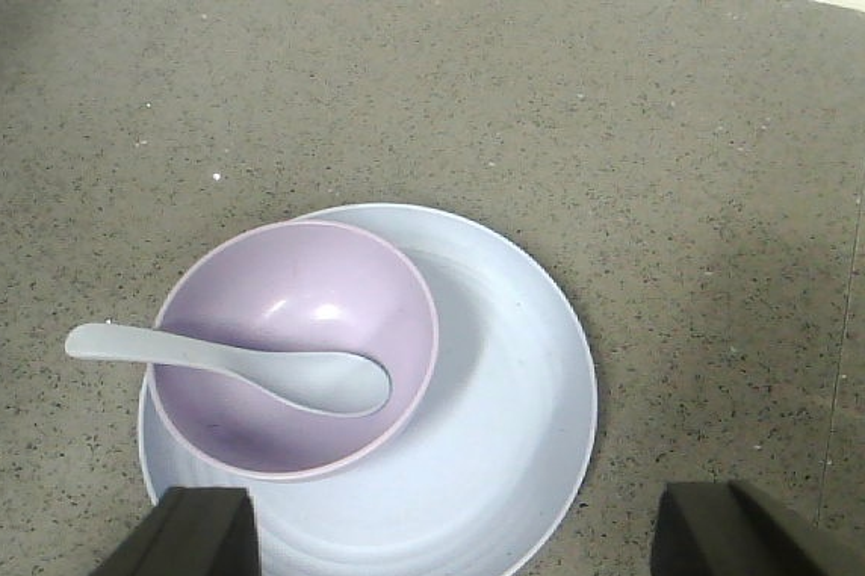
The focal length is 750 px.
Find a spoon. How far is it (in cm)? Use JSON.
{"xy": [336, 384], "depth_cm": 38.9}
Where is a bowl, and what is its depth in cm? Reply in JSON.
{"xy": [292, 286], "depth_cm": 39.7}
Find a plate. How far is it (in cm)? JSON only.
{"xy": [392, 540], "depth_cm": 36.0}
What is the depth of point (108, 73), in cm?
51.6
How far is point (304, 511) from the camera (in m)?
0.368
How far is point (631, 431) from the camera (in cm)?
39.1
